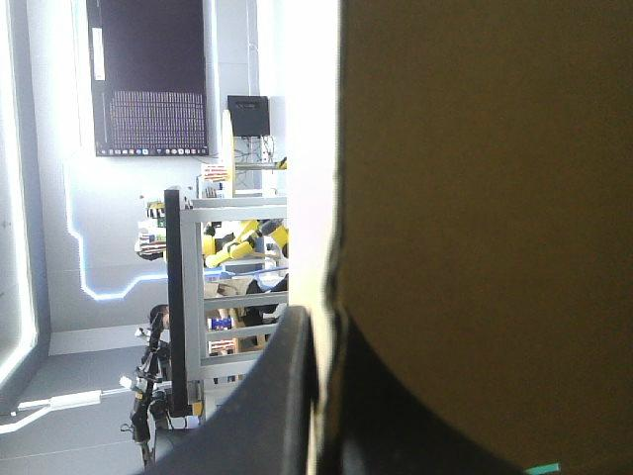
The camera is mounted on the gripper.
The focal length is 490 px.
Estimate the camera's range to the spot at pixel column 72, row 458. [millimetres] The spot at pixel column 72, row 458 has a depth from the camera of 3798 millimetres.
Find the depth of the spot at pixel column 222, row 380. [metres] The depth of the spot at pixel column 222, row 380 is 2.046 metres.
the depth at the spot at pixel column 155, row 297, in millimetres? The spot at pixel column 155, row 297 is at a depth of 5750 millimetres.
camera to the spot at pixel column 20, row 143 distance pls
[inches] The spot at pixel column 20, row 143 appears at a camera distance of 195.8 inches.
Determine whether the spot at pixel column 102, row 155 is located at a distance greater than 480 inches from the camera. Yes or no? No.
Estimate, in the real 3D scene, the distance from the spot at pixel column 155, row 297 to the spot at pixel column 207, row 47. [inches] distance from the spot at pixel column 155, row 297 to the spot at pixel column 207, row 47 is roughly 116.6 inches
